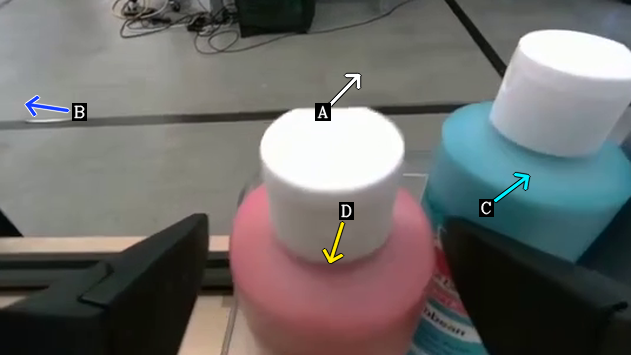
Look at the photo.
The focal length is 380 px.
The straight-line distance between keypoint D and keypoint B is 2.53 m.
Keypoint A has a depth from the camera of 2.13 m.
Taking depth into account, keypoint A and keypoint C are 2.13 m apart.
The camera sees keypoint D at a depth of 0.08 m.
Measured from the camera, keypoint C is 0.09 m away.
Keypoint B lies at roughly 2.00 m from the camera.
